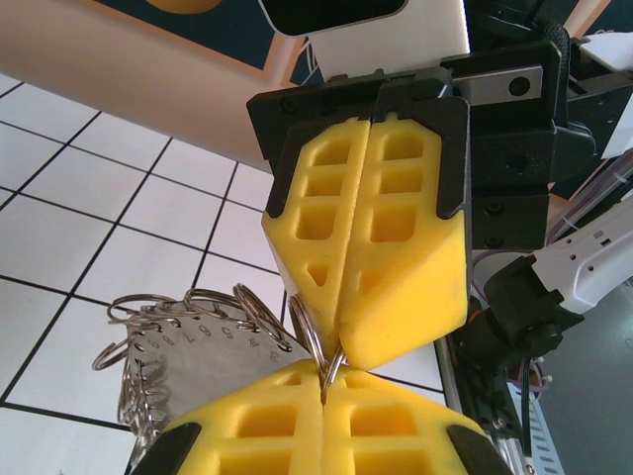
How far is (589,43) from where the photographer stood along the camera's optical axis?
0.228 meters

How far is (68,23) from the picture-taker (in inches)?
21.51

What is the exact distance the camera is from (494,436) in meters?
0.419

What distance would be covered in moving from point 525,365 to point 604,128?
0.304 metres

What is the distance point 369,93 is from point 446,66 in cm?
2.7

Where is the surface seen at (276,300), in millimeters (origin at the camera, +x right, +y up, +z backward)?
(-43, -68, -441)

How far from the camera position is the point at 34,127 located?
0.475m

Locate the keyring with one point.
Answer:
(203, 312)

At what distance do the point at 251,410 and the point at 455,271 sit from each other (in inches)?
2.08

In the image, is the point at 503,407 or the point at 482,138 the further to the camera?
the point at 503,407

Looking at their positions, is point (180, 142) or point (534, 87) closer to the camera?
point (534, 87)

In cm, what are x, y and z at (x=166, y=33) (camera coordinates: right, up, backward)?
(-21.1, 29.4, -55.2)

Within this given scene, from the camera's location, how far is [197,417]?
0.067m

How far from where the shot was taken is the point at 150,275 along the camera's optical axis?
1.309 ft

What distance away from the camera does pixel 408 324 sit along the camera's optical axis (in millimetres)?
89

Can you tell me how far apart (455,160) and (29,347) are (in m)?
0.356

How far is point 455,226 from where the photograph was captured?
8.5 centimetres

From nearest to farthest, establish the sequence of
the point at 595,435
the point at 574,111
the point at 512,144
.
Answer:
the point at 512,144
the point at 574,111
the point at 595,435
